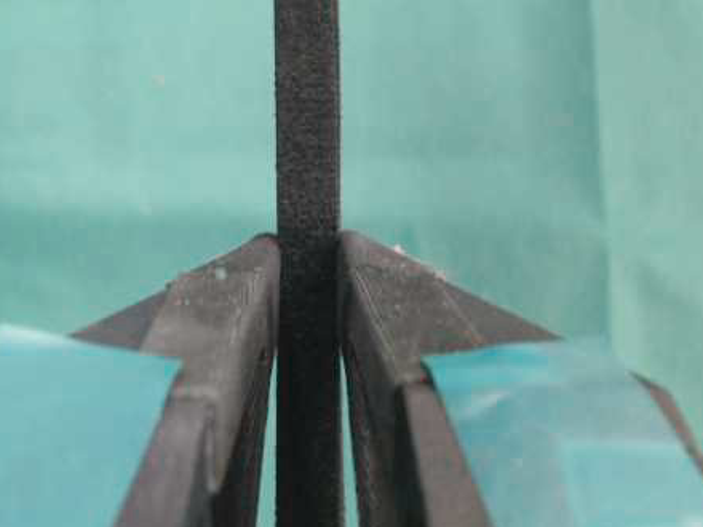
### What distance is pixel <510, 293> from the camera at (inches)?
It's roughly 14.4 inches from the lens.

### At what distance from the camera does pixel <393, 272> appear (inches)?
4.8 inches or so.

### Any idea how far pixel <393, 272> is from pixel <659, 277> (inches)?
10.7 inches or so.

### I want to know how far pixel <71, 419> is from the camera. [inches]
Somewhere near 3.0 inches.

